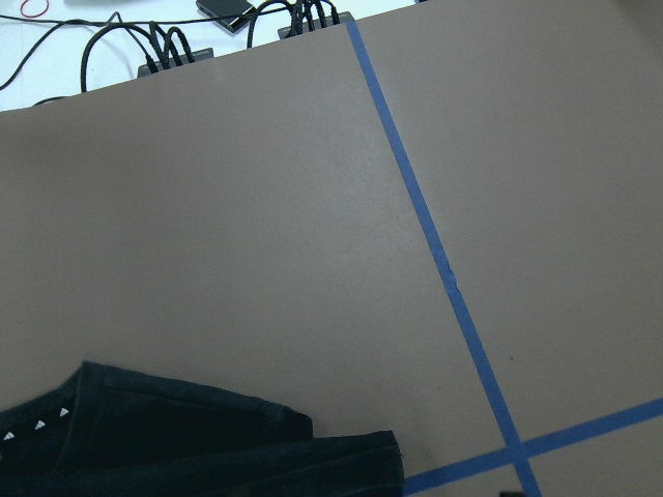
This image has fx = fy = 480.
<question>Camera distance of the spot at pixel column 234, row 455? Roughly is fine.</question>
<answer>approximately 32 cm</answer>
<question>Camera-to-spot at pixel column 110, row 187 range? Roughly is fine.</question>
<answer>approximately 41 cm</answer>
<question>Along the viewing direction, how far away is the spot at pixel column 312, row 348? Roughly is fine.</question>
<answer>approximately 35 cm</answer>
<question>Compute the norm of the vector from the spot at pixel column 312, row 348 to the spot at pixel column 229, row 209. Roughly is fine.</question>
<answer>approximately 13 cm</answer>
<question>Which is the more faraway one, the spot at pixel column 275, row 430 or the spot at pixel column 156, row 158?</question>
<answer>the spot at pixel column 156, row 158</answer>
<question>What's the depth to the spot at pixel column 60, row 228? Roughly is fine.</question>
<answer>approximately 40 cm</answer>
